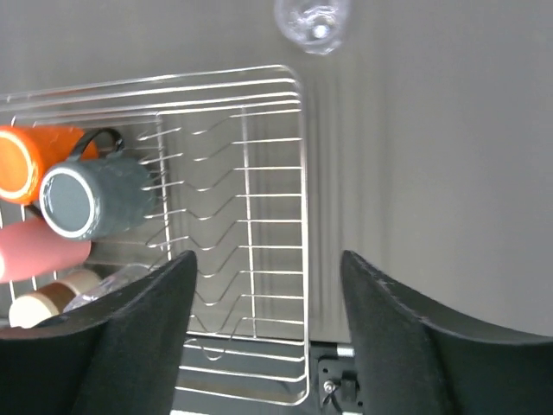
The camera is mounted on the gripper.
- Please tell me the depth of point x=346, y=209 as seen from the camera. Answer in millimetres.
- 385 millimetres.
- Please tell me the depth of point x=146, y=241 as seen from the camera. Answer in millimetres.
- 460 millimetres.
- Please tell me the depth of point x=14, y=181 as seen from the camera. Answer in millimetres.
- 360 millimetres.
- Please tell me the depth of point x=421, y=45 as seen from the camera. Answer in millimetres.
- 342 millimetres.
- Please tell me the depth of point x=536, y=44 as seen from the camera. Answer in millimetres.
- 319 millimetres.
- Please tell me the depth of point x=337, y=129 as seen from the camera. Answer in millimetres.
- 374 millimetres.
